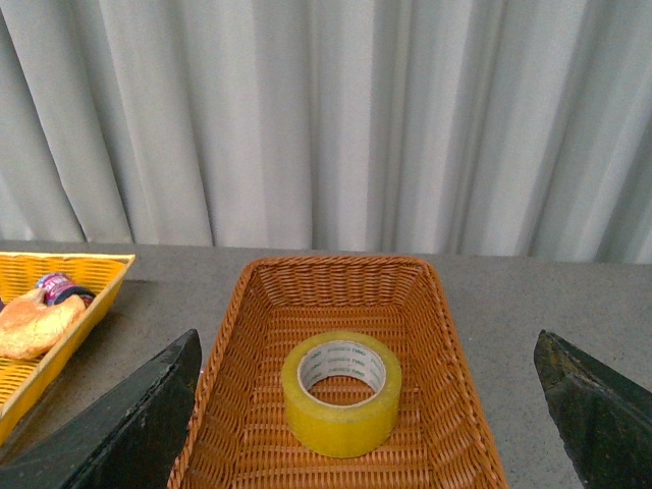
State the distance between the gripper fingertips and the basket at (x=290, y=300). 17.6 in
In the gripper's camera frame: up or down to point at the tape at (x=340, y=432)? Down
Tell me the sideways distance I'd have to cover to line up with the yellow woven tray at (x=31, y=386). 11.5 in left
Looking down the gripper's axis, how far ahead of the tips is the tape? 5.5 in
The yellow woven tray at (x=31, y=386): how far in front of the fingers, along the direction the hand points? 7.5 in
